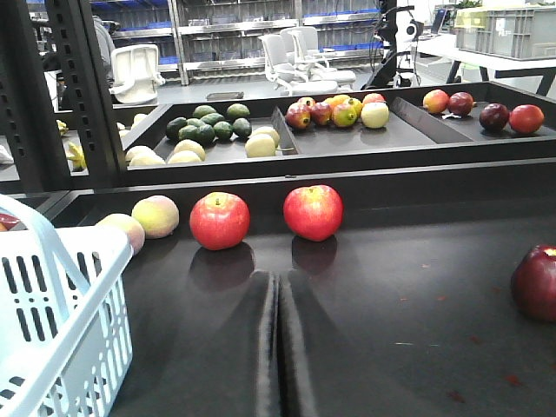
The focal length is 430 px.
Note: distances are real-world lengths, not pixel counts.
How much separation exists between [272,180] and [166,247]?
224 mm

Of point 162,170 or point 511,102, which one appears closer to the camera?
point 162,170

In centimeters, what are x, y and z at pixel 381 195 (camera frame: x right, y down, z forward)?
(19.7, -0.3, 80.4)

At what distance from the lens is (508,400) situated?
40.4cm

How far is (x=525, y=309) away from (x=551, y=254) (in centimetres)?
7.0

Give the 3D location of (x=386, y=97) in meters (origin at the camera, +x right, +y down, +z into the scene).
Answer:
(0.386, -0.348, 1.513)

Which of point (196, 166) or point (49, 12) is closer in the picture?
point (49, 12)

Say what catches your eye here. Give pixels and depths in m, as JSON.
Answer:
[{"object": "basket", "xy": [53, 295], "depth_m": 0.321}, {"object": "dark apple", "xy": [537, 282], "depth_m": 0.473}]

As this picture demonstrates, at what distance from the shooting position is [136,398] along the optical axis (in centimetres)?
44.0

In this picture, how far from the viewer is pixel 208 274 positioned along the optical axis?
64.8cm

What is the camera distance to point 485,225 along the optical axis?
2.361 ft

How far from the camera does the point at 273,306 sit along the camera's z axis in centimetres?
9.6

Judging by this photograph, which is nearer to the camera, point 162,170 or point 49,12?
point 49,12

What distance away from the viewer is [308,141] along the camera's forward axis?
1245 millimetres

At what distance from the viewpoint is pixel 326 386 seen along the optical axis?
66 millimetres

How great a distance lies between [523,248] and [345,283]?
28.3 centimetres

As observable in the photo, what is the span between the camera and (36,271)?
47.3 cm

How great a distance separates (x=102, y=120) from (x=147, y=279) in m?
0.33
